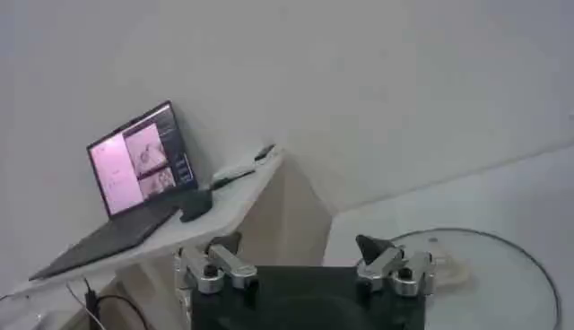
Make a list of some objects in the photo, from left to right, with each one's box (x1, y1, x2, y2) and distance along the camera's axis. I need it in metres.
- black laptop: [30, 101, 197, 281], 0.883 m
- small black object: [180, 189, 213, 222], 0.582 m
- small black object: [211, 169, 256, 191], 0.722 m

